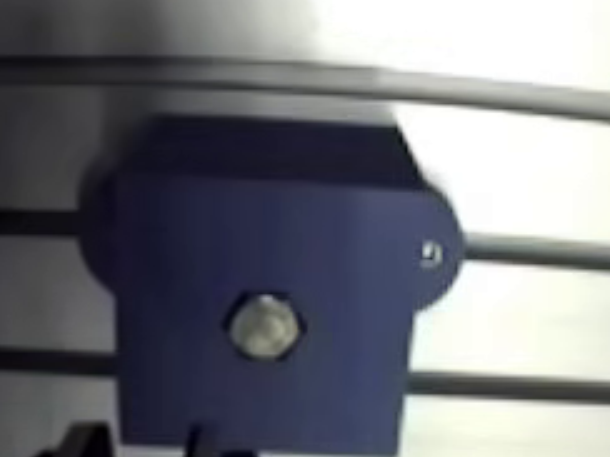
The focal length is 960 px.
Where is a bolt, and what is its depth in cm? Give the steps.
Position in the image: (266, 330)
Edge pixels: (245, 356), (284, 298)
Size in pixels = √((284 − 245)² + (356 − 298)²) = 70 px
Physical size ≈ 1.8 cm
Distance = focal length × physical size ÷ size in pixels = 960 × 1.8 ÷ 70 = 24.7 cm
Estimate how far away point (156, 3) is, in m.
0.262
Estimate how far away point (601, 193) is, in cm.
29.2
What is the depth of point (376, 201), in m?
0.221
